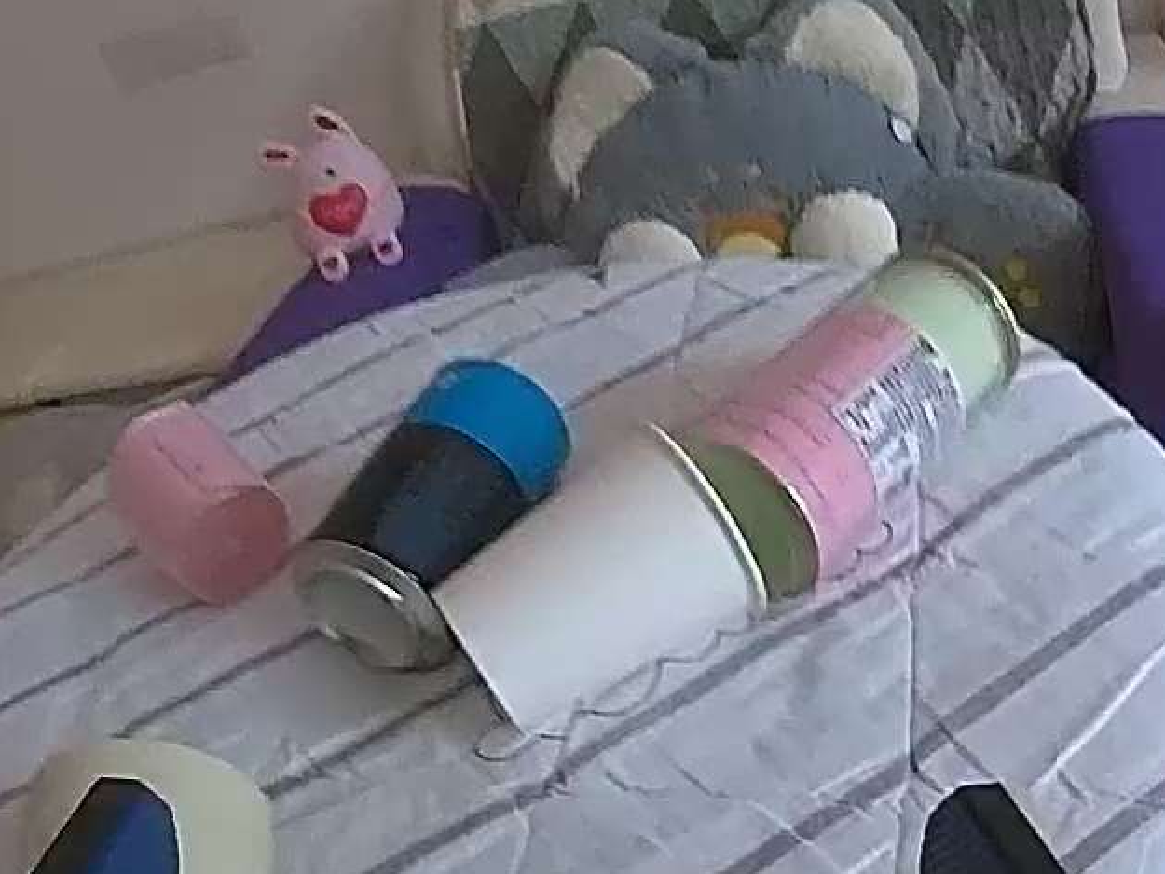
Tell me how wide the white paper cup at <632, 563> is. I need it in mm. Looks like 61 mm.
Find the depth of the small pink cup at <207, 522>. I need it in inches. I'd say 18.0 in.
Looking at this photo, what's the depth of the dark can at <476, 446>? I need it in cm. The depth is 42.1 cm.
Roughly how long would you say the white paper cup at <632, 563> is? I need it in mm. I'd guess 90 mm.
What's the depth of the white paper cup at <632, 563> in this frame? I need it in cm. Its depth is about 34.8 cm.
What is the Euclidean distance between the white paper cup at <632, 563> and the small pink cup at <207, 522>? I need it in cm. It comes to 19.8 cm.
